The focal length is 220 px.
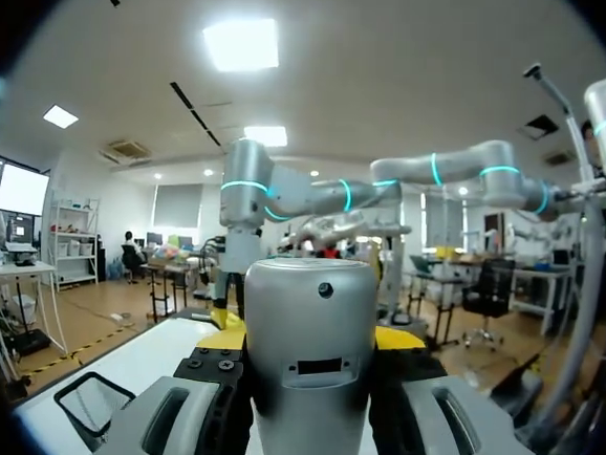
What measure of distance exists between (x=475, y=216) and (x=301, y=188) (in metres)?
5.312

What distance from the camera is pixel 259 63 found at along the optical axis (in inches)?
62.59

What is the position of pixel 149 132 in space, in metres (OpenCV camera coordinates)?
(-2.415, -1.487, 2.628)

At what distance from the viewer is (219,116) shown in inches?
101.24

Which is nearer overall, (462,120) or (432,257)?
(462,120)

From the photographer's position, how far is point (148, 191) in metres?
4.633

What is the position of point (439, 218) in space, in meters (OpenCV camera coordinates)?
(3.021, -0.214, 4.260)

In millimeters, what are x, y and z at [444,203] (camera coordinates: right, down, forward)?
(3122, -546, 4214)

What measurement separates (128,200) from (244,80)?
4244 mm

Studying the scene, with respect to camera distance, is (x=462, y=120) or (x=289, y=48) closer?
(x=289, y=48)

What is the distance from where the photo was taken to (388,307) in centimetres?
211.6

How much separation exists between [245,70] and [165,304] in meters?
2.417

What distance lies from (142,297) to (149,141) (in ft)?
8.537

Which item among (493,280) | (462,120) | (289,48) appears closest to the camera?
(289,48)

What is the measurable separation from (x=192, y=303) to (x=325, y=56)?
3.440 metres

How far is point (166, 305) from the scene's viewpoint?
70.55 inches

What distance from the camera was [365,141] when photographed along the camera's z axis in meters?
3.216

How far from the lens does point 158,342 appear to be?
398mm

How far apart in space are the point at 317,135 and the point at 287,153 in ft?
2.772

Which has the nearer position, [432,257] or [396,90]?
[396,90]

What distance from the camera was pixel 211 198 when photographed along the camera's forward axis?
4.638 metres

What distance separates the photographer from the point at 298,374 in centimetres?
6.5

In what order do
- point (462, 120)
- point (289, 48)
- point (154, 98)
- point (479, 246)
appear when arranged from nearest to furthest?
point (289, 48) < point (154, 98) < point (462, 120) < point (479, 246)
